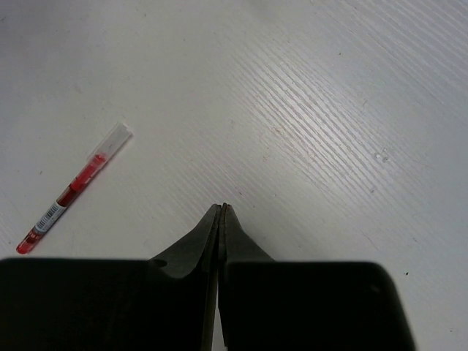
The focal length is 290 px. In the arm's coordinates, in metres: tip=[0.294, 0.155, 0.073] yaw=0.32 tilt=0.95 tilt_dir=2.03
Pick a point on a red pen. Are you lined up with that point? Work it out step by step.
Red pen: at (119, 134)
Where the gripper would land if lowered vertically: (241, 207)
Gap right in the image ≈ -0.098 m
Gap up in the image ≈ 0.057 m
Image right, in the arm's axes = (cos(yaw), sin(yaw)) = (cos(0.32), sin(0.32)) = (0.949, 0.315)
Image up, in the arm's axes = (-sin(yaw), cos(yaw)) = (-0.315, 0.949)
Move = gap right * image right + gap up * image up = -0.098 * (0.949, 0.315) + 0.057 * (-0.315, 0.949) = (-0.111, 0.023) m
Target = tip + move = (0.294, 0.155) + (-0.111, 0.023) = (0.183, 0.178) m
Length of the move = sqrt((-0.111)^2 + 0.023^2) = 0.113 m
Lined up (within 0.02 m)? 0.113 >= 0.02, so no
